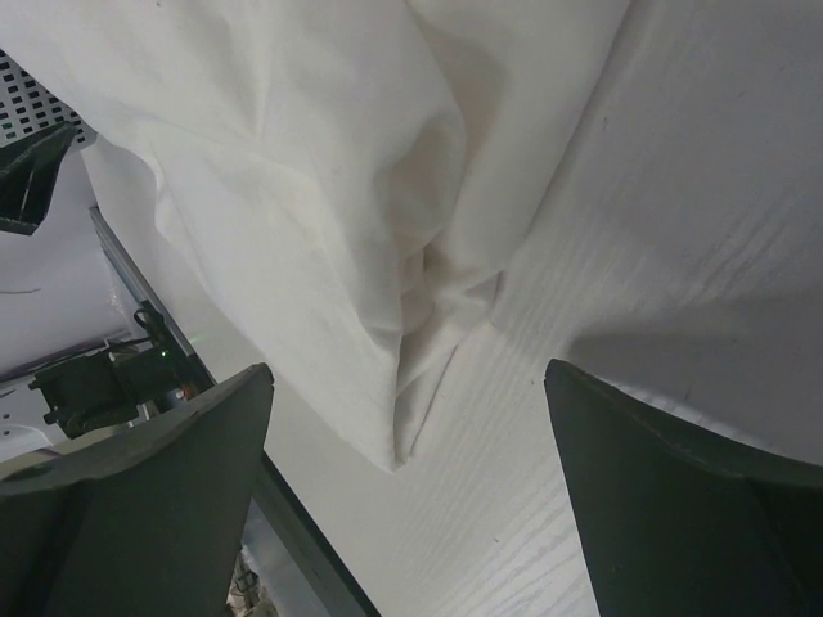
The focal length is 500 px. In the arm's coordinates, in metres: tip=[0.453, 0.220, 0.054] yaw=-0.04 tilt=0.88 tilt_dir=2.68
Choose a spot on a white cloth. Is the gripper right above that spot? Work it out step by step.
White cloth: pixel (352, 154)
Going straight down, the gripper lands at: (495, 324)
Offset right in the picture ≈ -0.013 m
Offset up in the picture ≈ 0.063 m
Picture right, in the arm's axes = (cos(yaw), sin(yaw)) = (cos(-0.04), sin(-0.04)) = (0.999, -0.040)
Picture up, in the arm's axes = (-sin(yaw), cos(yaw)) = (0.040, 0.999)
Move = offset right · picture right + offset up · picture up = -0.013 · (0.999, -0.040) + 0.063 · (0.040, 0.999) = (-0.010, 0.063) m
Target = tip + move = (0.453, 0.220) + (-0.010, 0.063) = (0.443, 0.283) m
Distance to move = √((-0.010)² + 0.063²) = 0.064 m
Lined up (within 0.02 m)? 0.064 ≥ 0.02, so no
